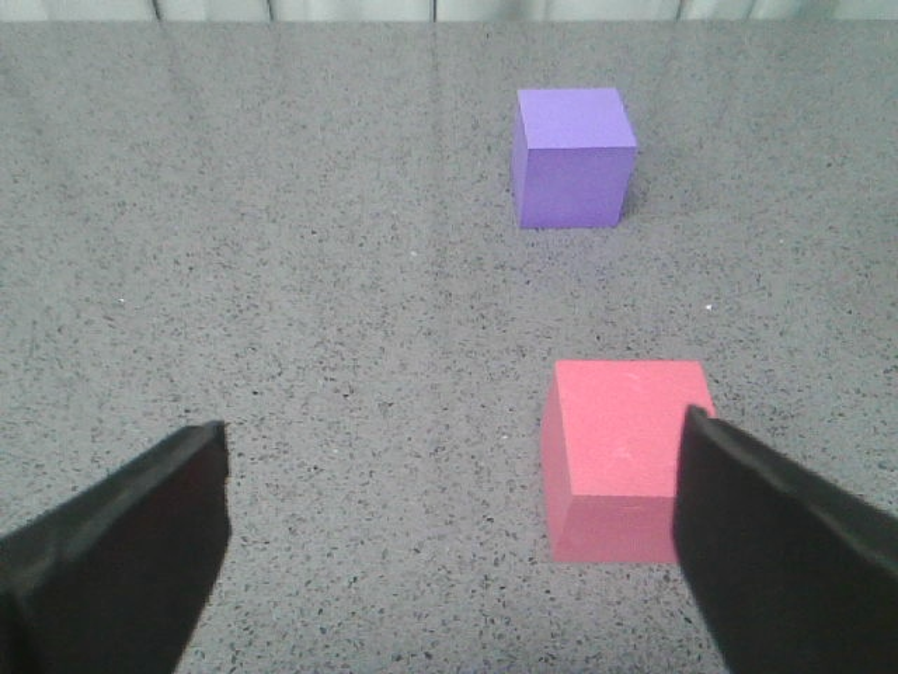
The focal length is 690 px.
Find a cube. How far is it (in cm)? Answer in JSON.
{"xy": [615, 413], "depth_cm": 26.5}
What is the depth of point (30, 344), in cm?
36.3
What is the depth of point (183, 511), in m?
0.088
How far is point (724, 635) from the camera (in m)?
0.090
